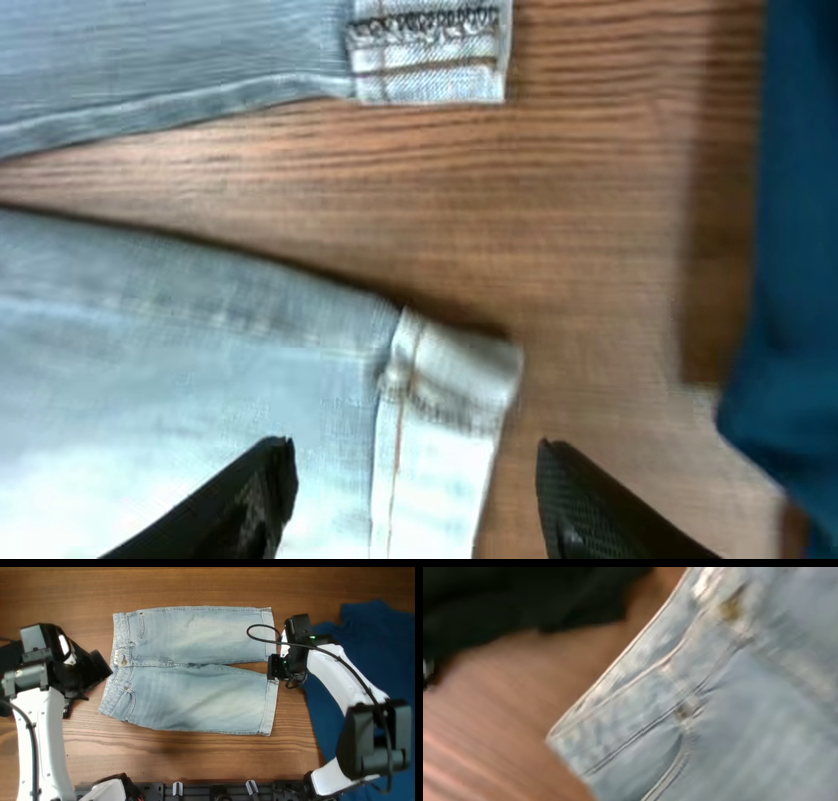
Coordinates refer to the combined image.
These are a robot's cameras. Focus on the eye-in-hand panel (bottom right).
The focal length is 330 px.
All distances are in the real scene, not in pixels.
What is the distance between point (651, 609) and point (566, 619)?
70 millimetres

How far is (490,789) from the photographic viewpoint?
273mm

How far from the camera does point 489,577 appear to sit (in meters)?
0.205

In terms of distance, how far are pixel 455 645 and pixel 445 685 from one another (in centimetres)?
5.2

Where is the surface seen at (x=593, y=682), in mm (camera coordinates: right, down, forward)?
(-29, 0, 273)

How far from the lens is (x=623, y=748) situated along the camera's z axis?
28.0cm

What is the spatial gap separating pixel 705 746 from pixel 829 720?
0.122m

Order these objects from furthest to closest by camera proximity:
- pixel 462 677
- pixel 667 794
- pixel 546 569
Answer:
pixel 667 794 > pixel 462 677 > pixel 546 569

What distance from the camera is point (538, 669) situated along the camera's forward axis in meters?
0.269

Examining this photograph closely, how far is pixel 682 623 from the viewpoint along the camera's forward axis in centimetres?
27.6

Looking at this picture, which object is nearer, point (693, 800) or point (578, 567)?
point (578, 567)

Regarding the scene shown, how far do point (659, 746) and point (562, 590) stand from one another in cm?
14.4

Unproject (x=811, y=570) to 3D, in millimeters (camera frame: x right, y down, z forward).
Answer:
(157, -98, 282)

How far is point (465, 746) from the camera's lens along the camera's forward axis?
0.882ft

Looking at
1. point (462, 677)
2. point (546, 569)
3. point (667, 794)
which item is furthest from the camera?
point (667, 794)

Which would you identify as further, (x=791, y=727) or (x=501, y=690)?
(x=791, y=727)

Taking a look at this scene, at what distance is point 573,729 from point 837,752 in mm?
246

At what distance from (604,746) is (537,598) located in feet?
0.410

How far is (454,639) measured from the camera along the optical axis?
220 mm

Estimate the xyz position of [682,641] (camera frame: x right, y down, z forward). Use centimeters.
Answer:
(4.3, -3.4, 27.7)

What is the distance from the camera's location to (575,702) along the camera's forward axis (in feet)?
0.896

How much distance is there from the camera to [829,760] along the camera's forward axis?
0.976 ft

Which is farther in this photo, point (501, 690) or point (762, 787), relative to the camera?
point (762, 787)
